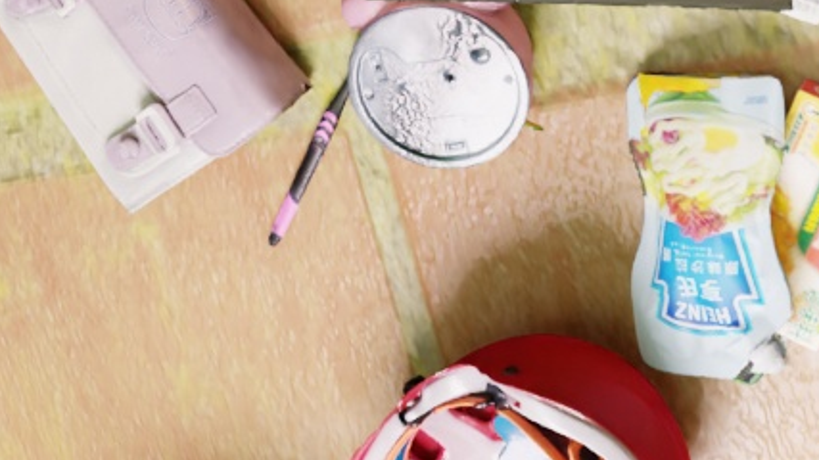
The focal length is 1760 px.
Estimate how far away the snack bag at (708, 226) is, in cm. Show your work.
Edge pixels: (706, 78), (712, 379)
Actual span across the line of sight ≈ 18.6 cm
Span in the image = √((712 − 706)² + (379 − 78)²) = 301 px
Depth = focal length × actual span / span in the image = 1760 × 18.6 / 301 = 108.8 cm
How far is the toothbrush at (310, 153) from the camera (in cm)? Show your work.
Edge pixels: (349, 76), (271, 247)
Actual span across the line of sight ≈ 12.8 cm
Span in the image = √((349 − 271)² + (247 − 76)²) = 188 px
Depth = focal length × actual span / span in the image = 1760 × 12.8 / 188 = 119.8 cm
